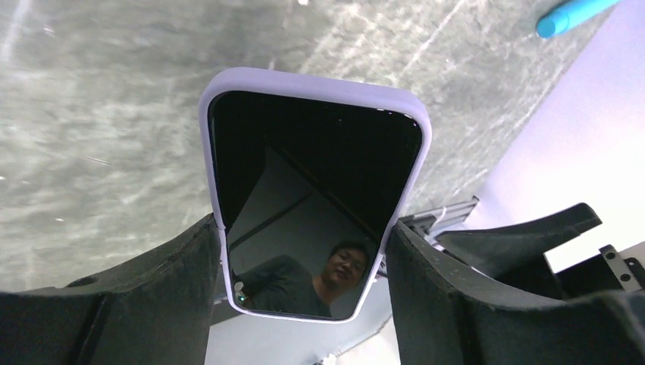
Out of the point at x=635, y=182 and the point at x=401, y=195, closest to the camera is the point at x=401, y=195.
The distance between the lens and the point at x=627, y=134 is 0.560 m.
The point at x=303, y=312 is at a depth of 0.170 m.
